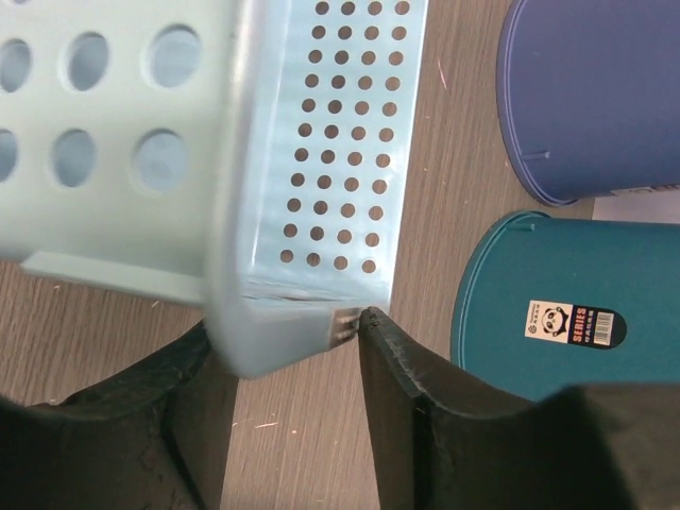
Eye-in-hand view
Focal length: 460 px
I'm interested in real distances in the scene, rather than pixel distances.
direct distance the point at (320, 250)–the point at (651, 310):
25.5 cm.
the point at (651, 310) camera distance:
32.7 cm.
dist the point at (52, 202) to the point at (171, 208):
2.2 cm.
the point at (320, 250) range from camera:
20.8 cm.
the point at (440, 407) depth:
6.9 cm.
the point at (52, 202) camera range:
6.9 cm.
range to the point at (171, 208):
6.3 cm.
